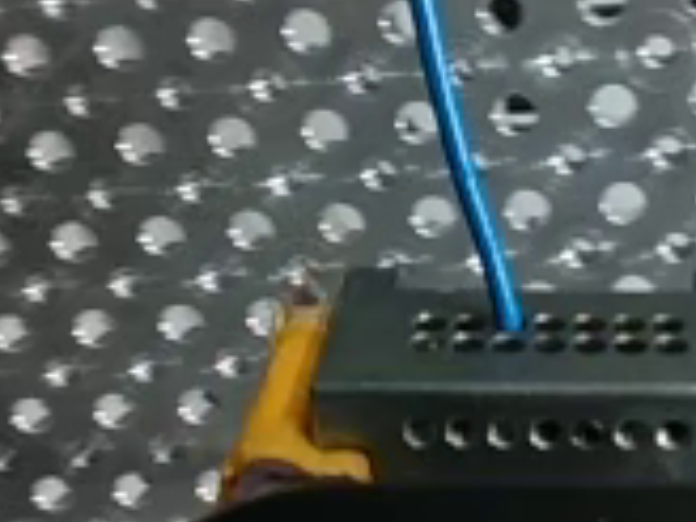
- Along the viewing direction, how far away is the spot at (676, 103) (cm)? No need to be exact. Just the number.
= 25
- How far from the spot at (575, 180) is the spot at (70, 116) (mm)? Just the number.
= 108
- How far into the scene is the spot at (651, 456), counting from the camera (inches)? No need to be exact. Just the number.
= 5
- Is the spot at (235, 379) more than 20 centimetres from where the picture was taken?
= yes
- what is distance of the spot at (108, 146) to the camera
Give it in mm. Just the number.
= 283
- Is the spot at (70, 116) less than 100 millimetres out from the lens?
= no
